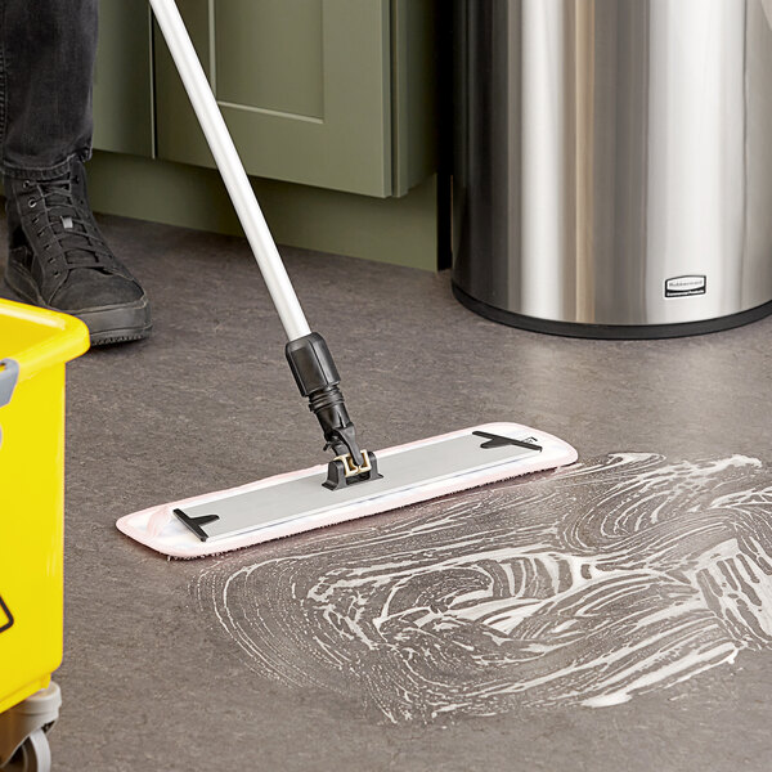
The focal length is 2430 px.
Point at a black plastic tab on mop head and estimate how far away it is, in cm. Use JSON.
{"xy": [505, 441], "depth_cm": 243.0}
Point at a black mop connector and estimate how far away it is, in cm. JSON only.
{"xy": [328, 403], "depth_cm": 231.4}
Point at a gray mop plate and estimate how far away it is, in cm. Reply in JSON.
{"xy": [358, 493], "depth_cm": 232.4}
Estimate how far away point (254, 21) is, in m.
3.003
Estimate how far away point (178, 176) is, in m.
3.252
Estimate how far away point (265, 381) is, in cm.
268.2
